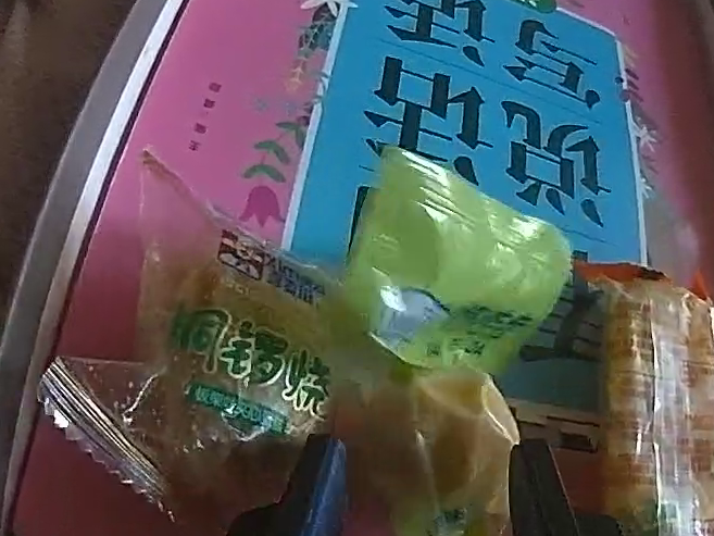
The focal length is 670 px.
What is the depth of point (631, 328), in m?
0.172
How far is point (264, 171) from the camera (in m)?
0.172
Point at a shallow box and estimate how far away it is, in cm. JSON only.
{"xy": [103, 148], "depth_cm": 14.4}
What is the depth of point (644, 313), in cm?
17.5
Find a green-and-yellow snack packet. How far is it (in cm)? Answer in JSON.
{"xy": [451, 289], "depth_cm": 12.2}
